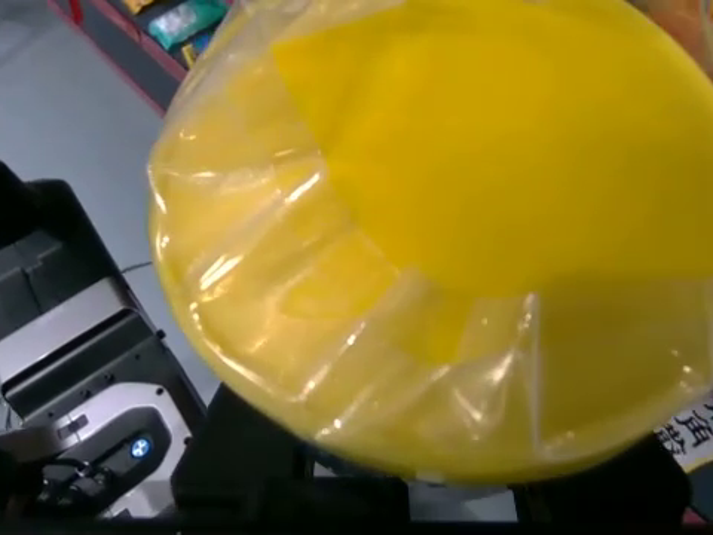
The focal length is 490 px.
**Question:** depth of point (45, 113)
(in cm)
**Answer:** 211.2 cm.

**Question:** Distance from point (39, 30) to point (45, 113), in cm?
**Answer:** 63.1 cm.

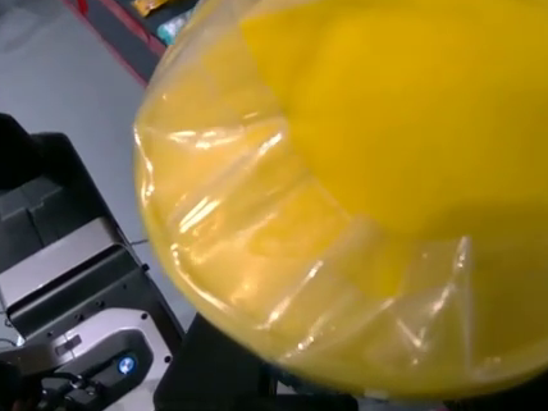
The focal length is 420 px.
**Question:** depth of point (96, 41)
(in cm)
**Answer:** 219.8 cm.

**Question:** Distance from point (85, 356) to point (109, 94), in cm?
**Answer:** 174.5 cm.

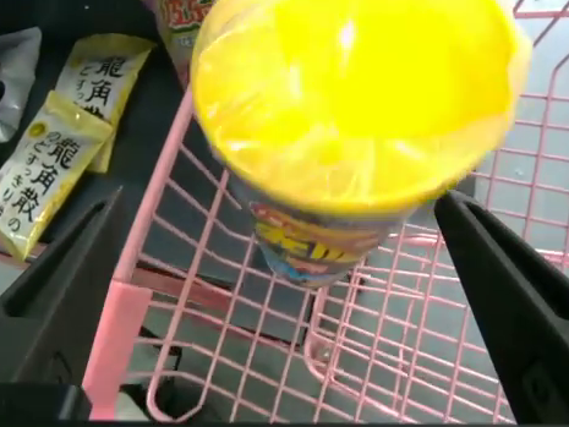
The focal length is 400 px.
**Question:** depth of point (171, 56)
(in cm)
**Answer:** 39.5 cm.

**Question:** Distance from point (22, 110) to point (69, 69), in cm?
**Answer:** 9.8 cm.

